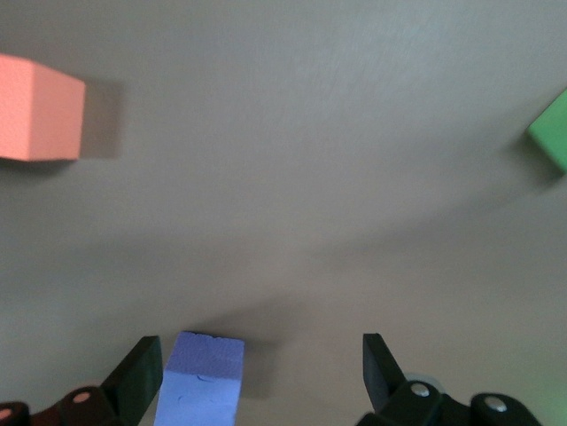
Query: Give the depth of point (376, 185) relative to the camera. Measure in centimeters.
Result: Approximately 29.0 cm.
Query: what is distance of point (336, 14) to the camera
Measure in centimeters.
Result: About 26.4 cm from the camera.
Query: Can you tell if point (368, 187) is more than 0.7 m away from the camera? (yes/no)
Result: No.
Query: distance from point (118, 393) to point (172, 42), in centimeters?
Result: ~24.3 cm
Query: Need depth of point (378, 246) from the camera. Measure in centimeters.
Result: I'd estimate 29.9 cm.
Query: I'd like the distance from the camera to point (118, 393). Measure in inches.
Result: The camera is 4.4 in from point (118, 393).
